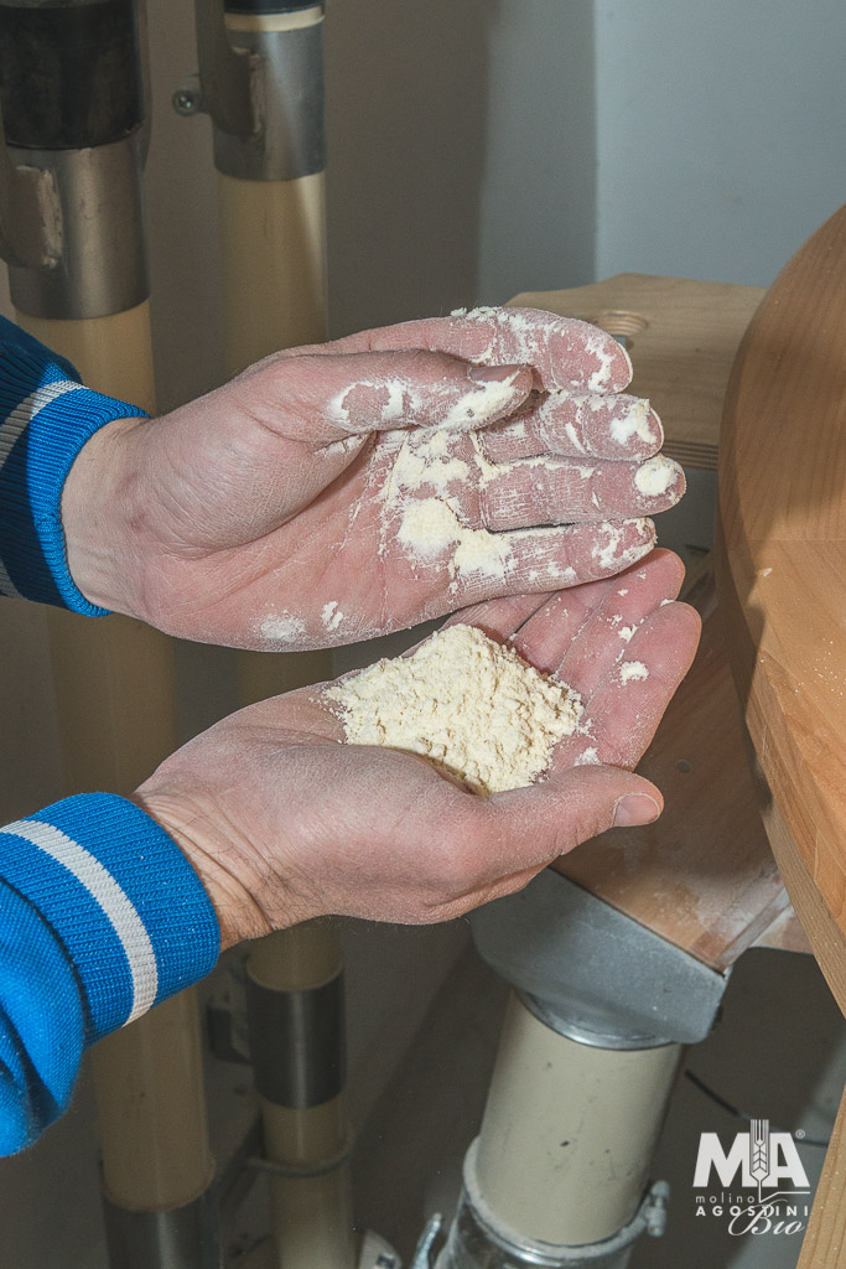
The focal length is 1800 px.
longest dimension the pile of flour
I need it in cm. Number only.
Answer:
8.5
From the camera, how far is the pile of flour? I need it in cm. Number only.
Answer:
61.7
